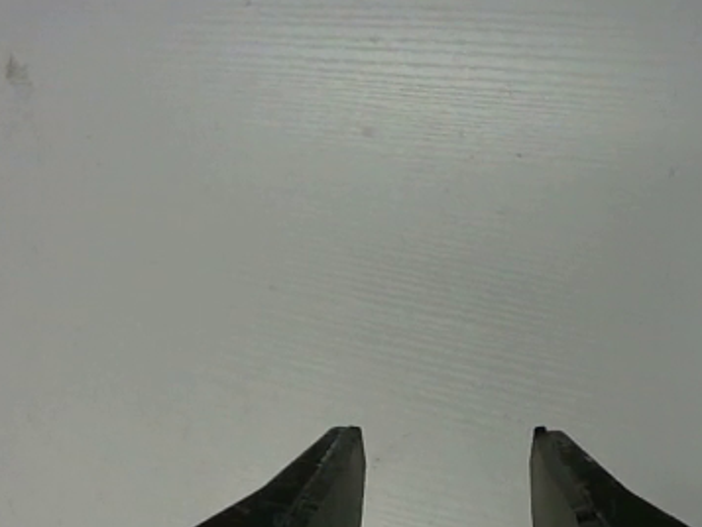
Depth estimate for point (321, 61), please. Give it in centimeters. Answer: approx. 34.8 centimeters
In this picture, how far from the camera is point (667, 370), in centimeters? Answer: approx. 28.3 centimeters
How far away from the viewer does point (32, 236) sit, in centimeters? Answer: approx. 42.6 centimeters
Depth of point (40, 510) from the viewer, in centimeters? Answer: approx. 43.0 centimeters
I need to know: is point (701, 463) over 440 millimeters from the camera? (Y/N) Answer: N
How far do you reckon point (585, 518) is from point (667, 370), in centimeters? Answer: approx. 21.3 centimeters
